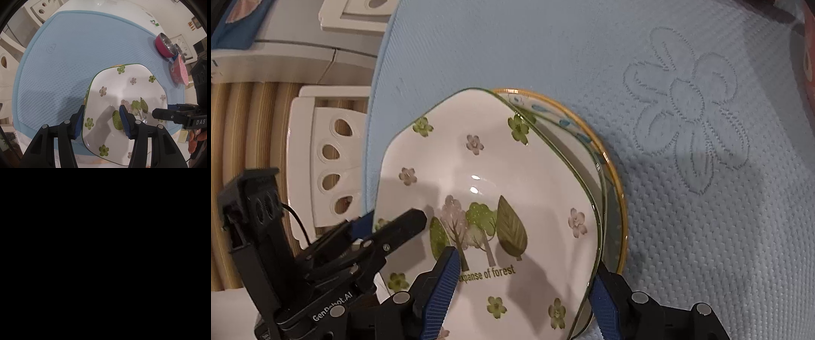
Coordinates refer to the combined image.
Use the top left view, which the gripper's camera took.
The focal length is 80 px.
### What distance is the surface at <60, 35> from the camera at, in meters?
It's about 0.172 meters away.

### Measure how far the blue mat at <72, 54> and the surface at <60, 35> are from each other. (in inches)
3.5 inches

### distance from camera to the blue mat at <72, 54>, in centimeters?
Roughly 17.1 centimeters from the viewpoint.

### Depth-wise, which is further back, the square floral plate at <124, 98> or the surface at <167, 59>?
That would be the surface at <167, 59>.

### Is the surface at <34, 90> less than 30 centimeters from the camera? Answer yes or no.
Yes

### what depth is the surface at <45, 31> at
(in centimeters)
That's 16.3 centimeters.

